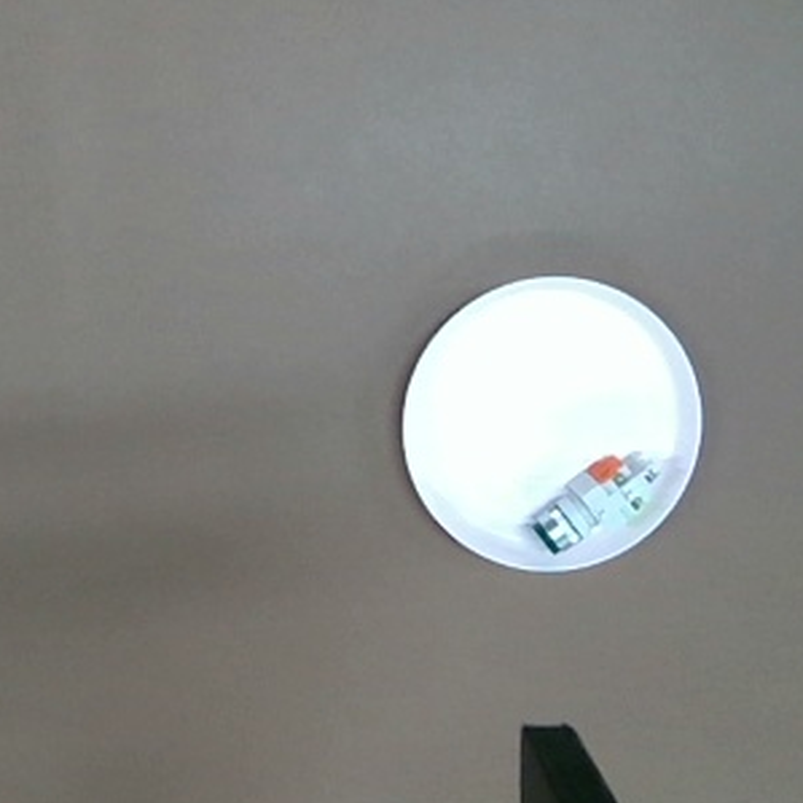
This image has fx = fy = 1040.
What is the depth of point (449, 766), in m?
0.68
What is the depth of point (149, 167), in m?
0.65
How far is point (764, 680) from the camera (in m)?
0.67
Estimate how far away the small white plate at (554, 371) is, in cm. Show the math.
True size: about 18.3 cm
Opposite edges: (404, 424), (699, 424)
Size in the image = 699 - 404 = 295 px
Distance = focal length * true size / size in the image = 1040 * 18.3 / 295 = 64.5 cm
